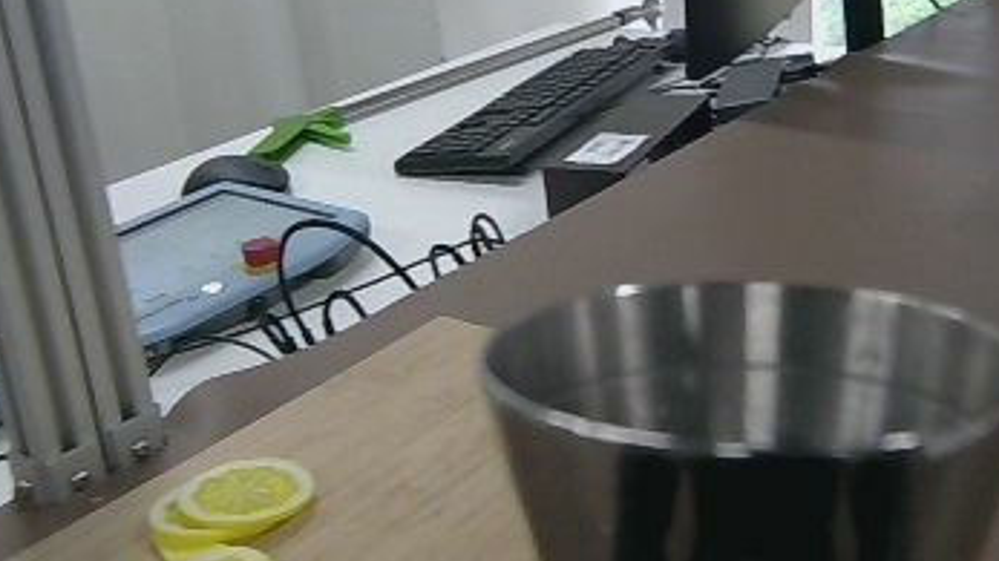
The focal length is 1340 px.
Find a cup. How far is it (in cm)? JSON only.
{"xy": [761, 467], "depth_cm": 9.7}
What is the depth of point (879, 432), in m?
0.132
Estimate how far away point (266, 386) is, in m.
0.720
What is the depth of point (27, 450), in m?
0.619
